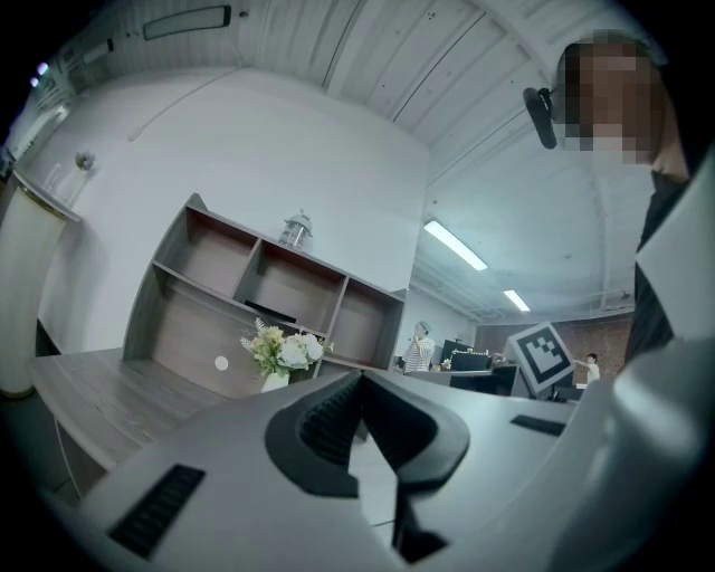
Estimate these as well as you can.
<question>From the camera's point of view, which is nearer: the surface at (238, 218) or the surface at (454, 365)?
A: the surface at (454, 365) B: the surface at (238, 218)</question>
<answer>B</answer>
<question>From the camera, how far is the surface at (353, 211)?
A: 783 mm B: 454 mm C: 263 mm</question>
<answer>A</answer>
<question>What's the distance from my viewpoint to the surface at (304, 168)?
A: 1508 mm B: 3158 mm C: 721 mm</question>
<answer>C</answer>
